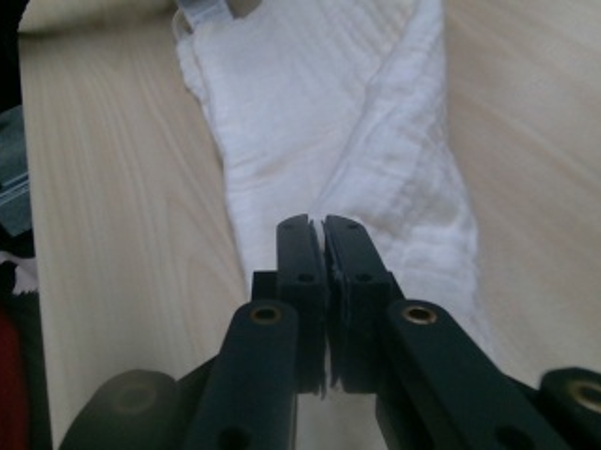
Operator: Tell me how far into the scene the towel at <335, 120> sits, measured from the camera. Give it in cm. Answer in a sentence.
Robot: The depth of the towel at <335, 120> is 20.8 centimeters.
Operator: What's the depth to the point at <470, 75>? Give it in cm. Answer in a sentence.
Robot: From the viewpoint of this photo, the point at <470, 75> is 21.2 centimeters away.
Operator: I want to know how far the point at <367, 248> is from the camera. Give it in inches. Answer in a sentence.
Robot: Looking through the camera, the point at <367, 248> is about 3.5 inches away.
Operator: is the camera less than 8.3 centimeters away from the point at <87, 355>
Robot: no
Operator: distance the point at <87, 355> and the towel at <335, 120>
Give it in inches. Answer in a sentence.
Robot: Between the point at <87, 355> and the towel at <335, 120>, the distance is 6.1 inches.
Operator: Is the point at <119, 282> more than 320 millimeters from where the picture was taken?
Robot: no
